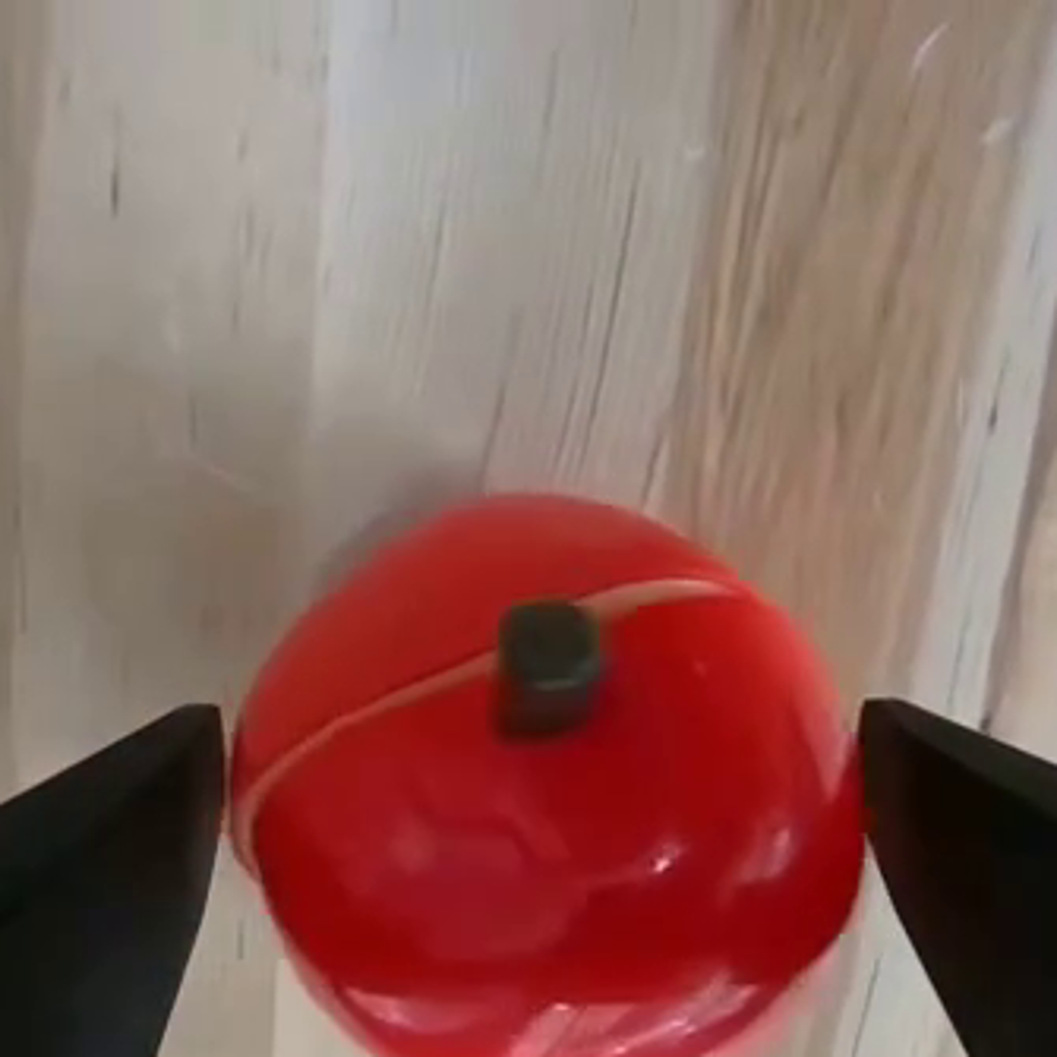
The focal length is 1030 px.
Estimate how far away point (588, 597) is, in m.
0.098
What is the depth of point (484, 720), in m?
0.091
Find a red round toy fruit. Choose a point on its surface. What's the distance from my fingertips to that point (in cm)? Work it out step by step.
Where the fingertips would meet: pixel (552, 747), depth: about 10.9 cm
Red round toy fruit: pixel (550, 815), depth: about 8.8 cm
Forward = object depth - fingertip depth = 8.8 - 10.9 = -2.1 cm
Right of the fingertips: about -0.2 cm
Down from the fingertips: about 0.2 cm
Straight-line distance = sqrt(forward^2 + right^2 + down^2) = sqrt((-2.1)^2 + (-0.2)^2 + 0.2^2) = 2.1 cm
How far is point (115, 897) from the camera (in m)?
0.080
